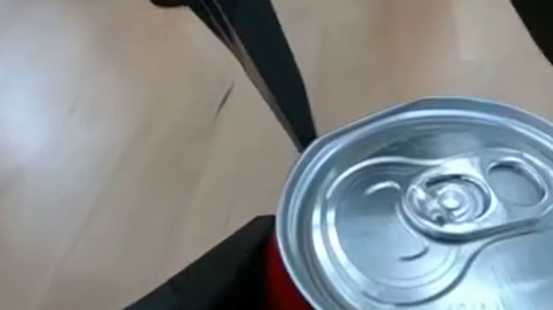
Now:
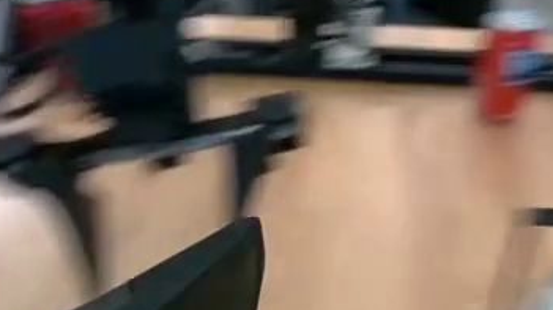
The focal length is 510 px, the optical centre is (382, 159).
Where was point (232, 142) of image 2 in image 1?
out of view
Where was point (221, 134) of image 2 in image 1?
out of view
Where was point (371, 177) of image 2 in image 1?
hidden
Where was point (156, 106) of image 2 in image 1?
out of view
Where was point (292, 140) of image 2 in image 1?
out of view
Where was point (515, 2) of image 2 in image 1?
out of view
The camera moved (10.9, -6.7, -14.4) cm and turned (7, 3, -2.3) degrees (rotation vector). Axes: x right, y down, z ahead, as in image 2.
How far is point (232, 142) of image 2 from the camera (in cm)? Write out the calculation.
In image 1: out of view, so can't triangulate
Depth ≈ 30.5 cm
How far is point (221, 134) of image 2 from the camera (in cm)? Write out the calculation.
In image 1: out of view, so can't triangulate
Depth ≈ 30.7 cm
